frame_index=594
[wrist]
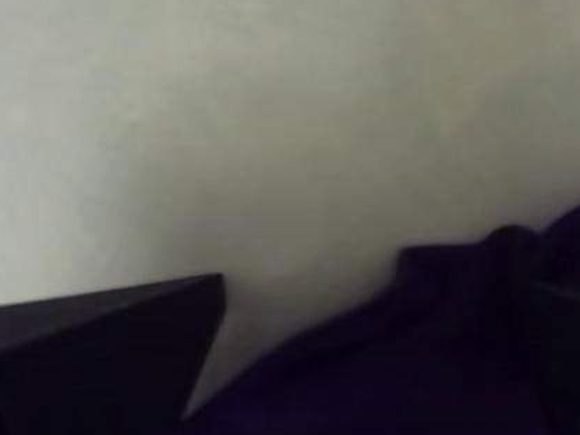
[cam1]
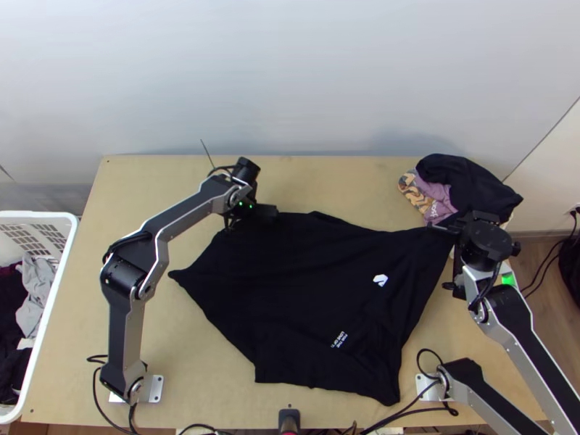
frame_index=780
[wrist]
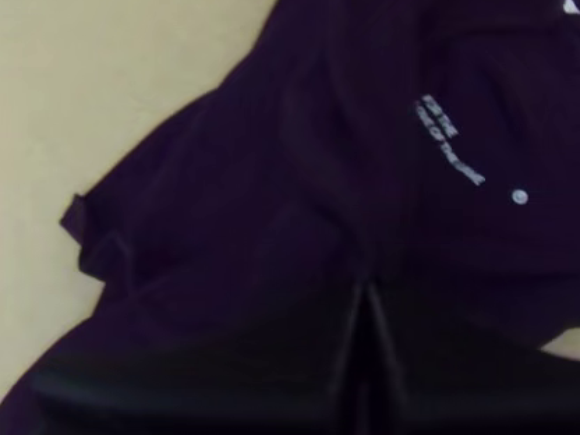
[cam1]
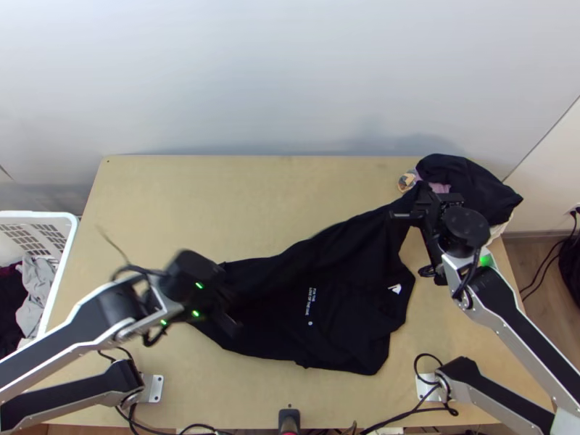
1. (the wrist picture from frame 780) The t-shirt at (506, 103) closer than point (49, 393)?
no
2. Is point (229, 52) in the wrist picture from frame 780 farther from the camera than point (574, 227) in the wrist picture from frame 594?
yes
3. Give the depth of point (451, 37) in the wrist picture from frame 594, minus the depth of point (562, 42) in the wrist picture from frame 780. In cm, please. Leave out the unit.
-22.0
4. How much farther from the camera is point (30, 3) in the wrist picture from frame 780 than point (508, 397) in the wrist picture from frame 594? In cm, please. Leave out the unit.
22.1
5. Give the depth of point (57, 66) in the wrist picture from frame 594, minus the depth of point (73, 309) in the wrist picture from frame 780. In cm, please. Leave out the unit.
-15.6
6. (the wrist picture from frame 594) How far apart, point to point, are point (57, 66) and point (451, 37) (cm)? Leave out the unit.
11.5
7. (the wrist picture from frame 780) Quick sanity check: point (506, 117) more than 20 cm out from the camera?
yes
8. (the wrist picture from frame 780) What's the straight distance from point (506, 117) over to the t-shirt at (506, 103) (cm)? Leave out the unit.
1.1
